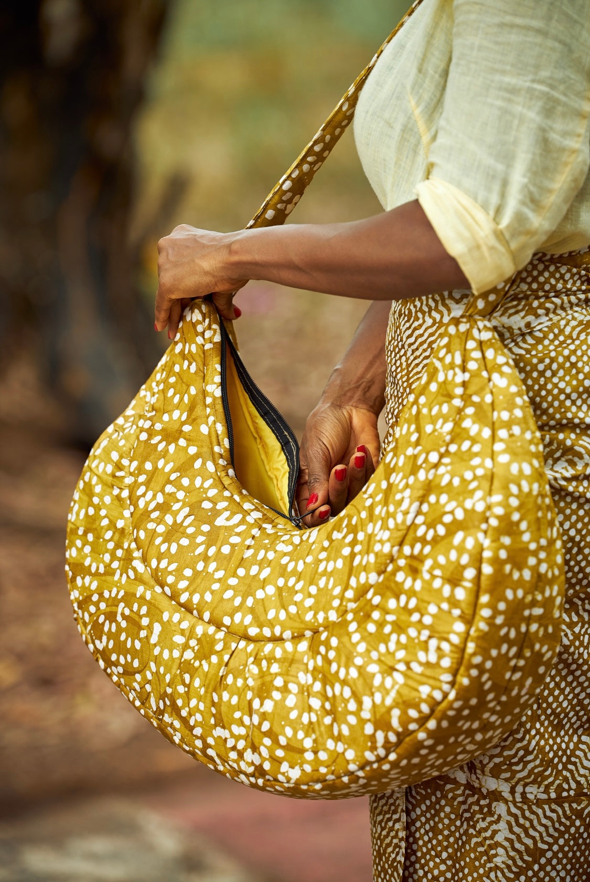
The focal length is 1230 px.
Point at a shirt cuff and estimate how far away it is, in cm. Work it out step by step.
Position in the image: (467, 234)
Opposite edges: (426, 180), (503, 281)
Size in the image = sqrt((503 - 426)^2 + (281 - 180)^2) = 127 px
Real size: about 10.5 cm
Depth = focal length * real size / size in the image = 1230 * 10.5 / 127 = 101.7 cm
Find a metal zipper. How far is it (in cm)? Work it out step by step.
Position in the image: (265, 413)
Opposite edges: (217, 313), (302, 528)
Size in the image = sqrt((302 - 217)^2 + (528 - 313)^2) = 231 px
Real size: about 26.1 cm
Depth = focal length * real size / size in the image = 1230 * 26.1 / 231 = 139.0 cm
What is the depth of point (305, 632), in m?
1.111
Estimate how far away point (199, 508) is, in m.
1.235
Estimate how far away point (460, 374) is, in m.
1.055
